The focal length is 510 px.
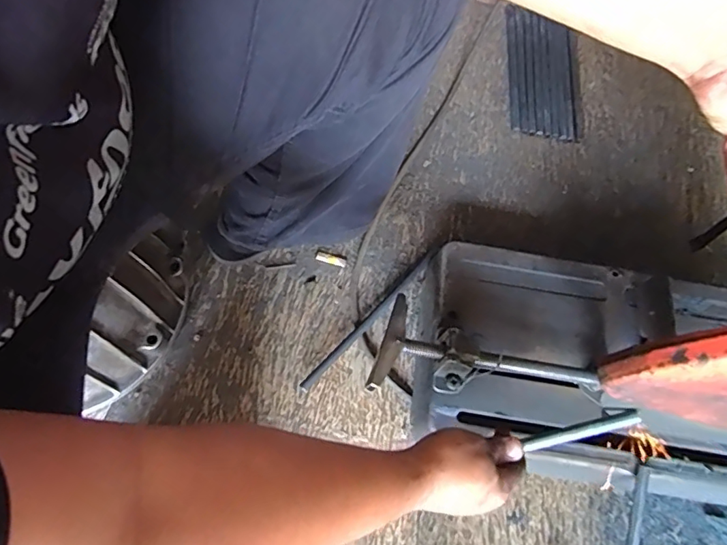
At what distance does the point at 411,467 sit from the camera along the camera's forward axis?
0.382m

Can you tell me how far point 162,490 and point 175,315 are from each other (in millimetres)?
421

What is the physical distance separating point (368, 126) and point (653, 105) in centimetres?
63.0

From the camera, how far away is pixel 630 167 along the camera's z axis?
2.657ft

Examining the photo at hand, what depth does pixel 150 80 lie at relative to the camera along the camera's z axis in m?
0.354

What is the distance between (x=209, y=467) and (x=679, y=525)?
0.606m

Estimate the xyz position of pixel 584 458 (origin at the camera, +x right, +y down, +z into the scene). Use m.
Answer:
(0.239, 0.202, 0.566)

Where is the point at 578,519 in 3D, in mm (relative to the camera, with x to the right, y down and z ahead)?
(249, 287, 607)

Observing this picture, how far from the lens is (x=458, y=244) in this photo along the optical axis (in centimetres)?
65.9

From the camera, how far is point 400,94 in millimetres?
437

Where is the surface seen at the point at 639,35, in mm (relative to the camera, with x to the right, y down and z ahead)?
(141, -121, 269)

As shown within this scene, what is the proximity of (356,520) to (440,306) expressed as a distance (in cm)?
33.2

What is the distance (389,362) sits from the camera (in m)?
0.542

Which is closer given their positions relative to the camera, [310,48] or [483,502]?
[310,48]

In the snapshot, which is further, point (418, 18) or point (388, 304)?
point (388, 304)

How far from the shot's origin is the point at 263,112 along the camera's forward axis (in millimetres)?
378

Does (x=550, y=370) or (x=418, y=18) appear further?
(x=550, y=370)

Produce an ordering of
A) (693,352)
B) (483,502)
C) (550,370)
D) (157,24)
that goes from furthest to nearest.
(550,370) → (483,502) → (157,24) → (693,352)

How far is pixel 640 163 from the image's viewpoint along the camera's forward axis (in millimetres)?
814

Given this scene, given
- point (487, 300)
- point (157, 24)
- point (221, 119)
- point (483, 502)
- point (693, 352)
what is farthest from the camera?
point (487, 300)

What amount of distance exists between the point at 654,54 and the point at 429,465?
0.304 meters

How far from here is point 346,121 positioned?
0.442 meters

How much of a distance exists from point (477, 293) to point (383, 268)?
13.6 cm
